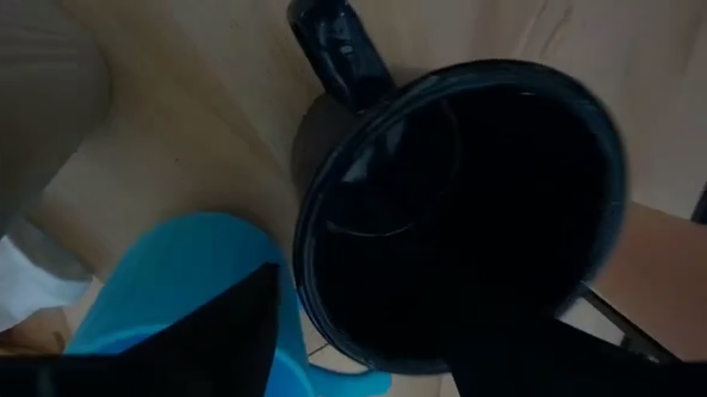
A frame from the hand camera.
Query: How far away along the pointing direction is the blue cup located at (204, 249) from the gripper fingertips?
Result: about 1.8 in
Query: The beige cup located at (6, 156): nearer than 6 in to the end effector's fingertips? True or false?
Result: true
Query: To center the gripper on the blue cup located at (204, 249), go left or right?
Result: left
